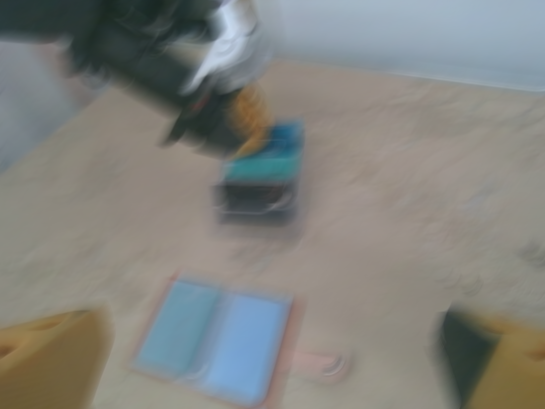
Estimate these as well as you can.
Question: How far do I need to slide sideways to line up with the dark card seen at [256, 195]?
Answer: Left by 2.1cm

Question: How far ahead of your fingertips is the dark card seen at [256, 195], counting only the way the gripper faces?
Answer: 28.8cm

